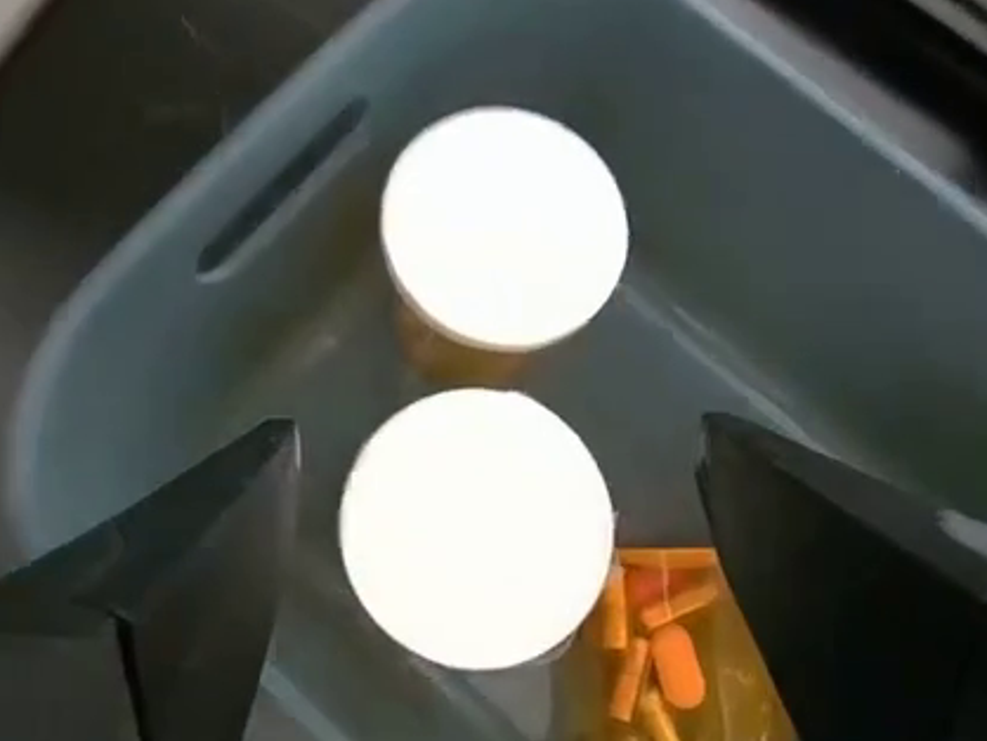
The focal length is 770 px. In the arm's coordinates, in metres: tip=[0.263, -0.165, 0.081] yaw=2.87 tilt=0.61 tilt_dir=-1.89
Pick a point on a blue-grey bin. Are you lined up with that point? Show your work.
Blue-grey bin: at (801, 187)
Where the gripper would land if it went straight down: (500, 465)
Error right in the picture ≈ 0.063 m
Error up in the picture ≈ 0.056 m
Picture right, in the arm's axes = (cos(yaw), sin(yaw)) = (cos(2.87), sin(2.87)) = (-0.963, 0.268)
Picture up, in the arm's axes = (-sin(yaw), cos(yaw)) = (-0.268, -0.963)
Move = error right · picture right + error up · picture up = 0.063 · (-0.963, 0.268) + 0.056 · (-0.268, -0.963) = (-0.076, -0.037) m
Goal = tip + move = (0.263, -0.165) + (-0.076, -0.037) = (0.187, -0.202) m
Distance to move = √((-0.076)² + (-0.037)²) = 0.085 m
Lined up (within 0.02 m)? 0.085 ≥ 0.02, so no
